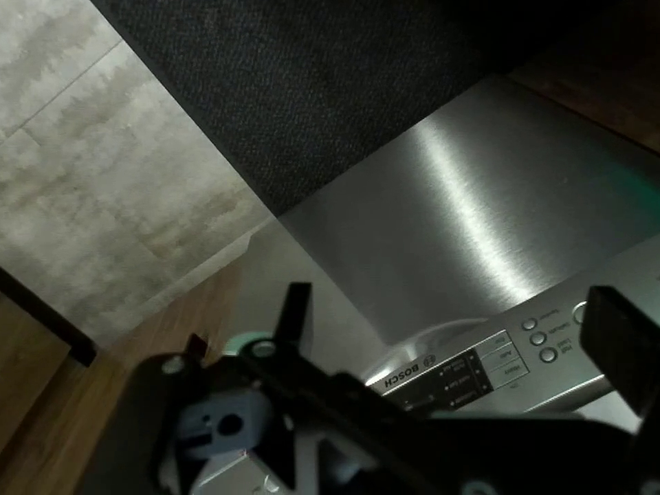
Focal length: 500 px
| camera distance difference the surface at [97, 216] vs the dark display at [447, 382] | 773 millimetres |
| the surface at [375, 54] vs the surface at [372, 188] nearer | the surface at [372, 188] |
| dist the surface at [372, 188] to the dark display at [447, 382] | 521 millimetres |
